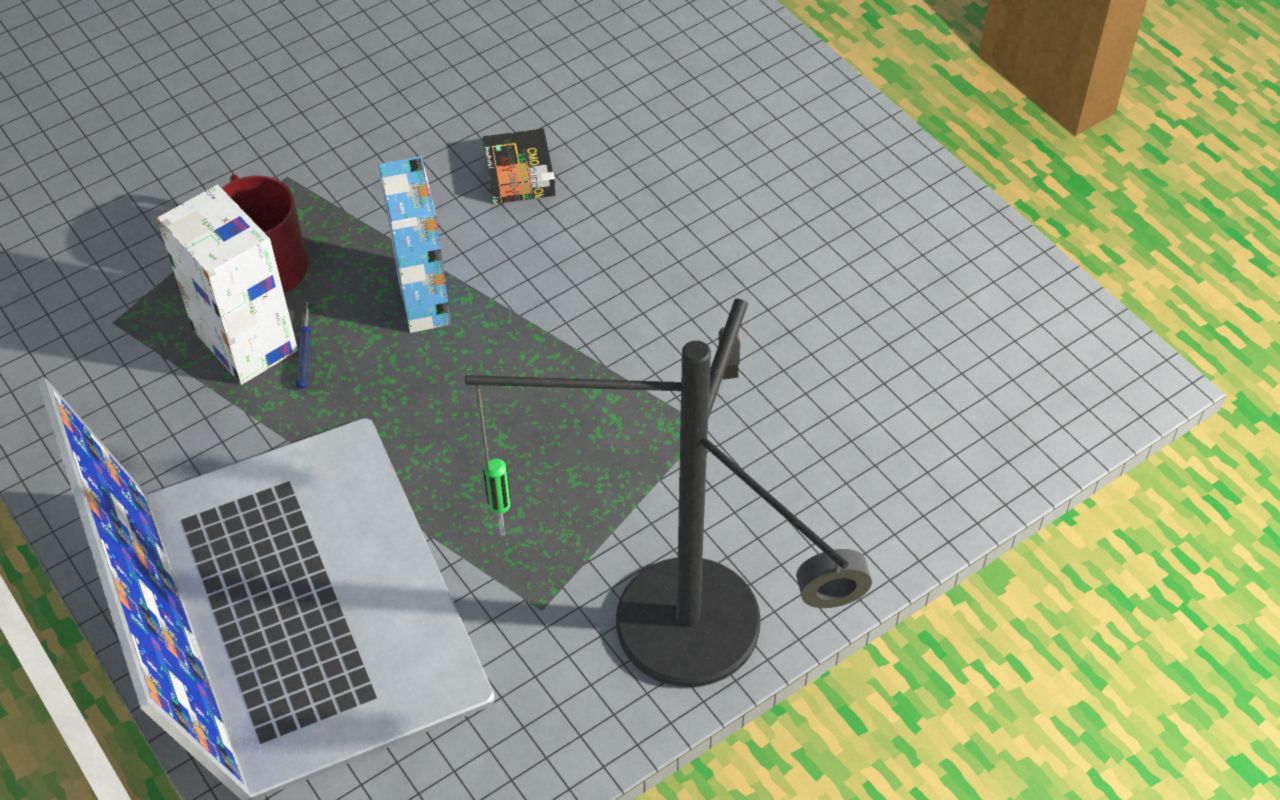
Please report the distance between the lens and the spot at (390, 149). 2.09 meters
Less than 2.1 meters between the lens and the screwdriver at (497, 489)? yes
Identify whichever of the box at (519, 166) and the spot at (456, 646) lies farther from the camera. the box at (519, 166)
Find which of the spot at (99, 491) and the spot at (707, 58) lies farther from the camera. the spot at (707, 58)
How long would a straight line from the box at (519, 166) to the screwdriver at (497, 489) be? 0.66 meters
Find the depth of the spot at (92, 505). 1.55 meters
